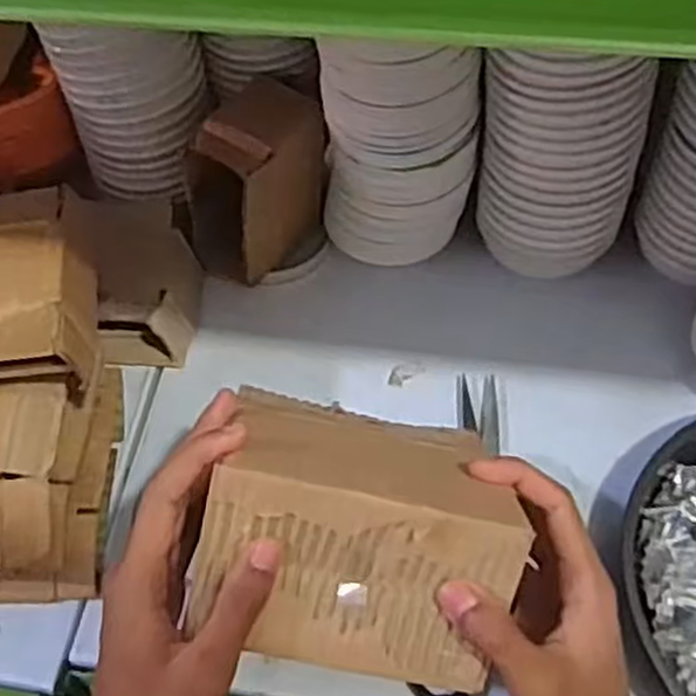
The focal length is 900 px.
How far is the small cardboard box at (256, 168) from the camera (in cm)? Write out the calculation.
Opposite edges: (256, 77), (256, 284)
True size ≈ 13.0 cm
Size in the image = 284 - 77 = 207 px
Distance = focal length * true size / size in the image = 900 * 13.0 / 207 = 56.5 cm
